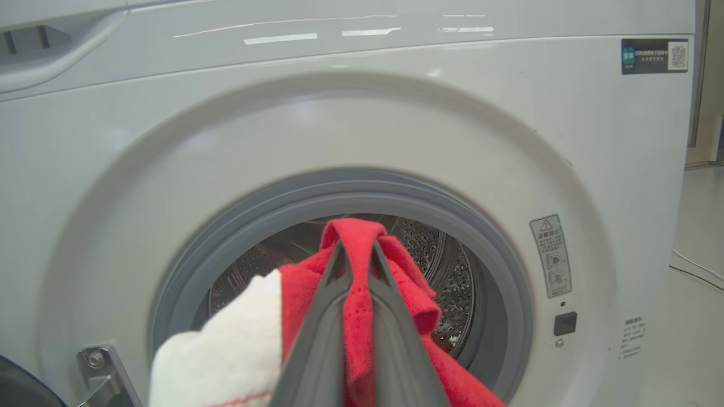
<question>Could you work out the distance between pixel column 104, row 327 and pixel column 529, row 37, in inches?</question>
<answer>The distance is about 15.0in.</answer>
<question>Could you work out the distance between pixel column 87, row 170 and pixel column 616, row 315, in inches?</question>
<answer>The distance is about 17.8in.</answer>
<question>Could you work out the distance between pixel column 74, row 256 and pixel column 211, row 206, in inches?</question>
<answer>The distance is about 4.2in.</answer>
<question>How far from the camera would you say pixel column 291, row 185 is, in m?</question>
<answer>0.199m, roughly.</answer>
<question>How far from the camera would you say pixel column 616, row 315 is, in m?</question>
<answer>The camera is 0.253m from pixel column 616, row 315.</answer>
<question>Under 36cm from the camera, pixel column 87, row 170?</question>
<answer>Yes</answer>
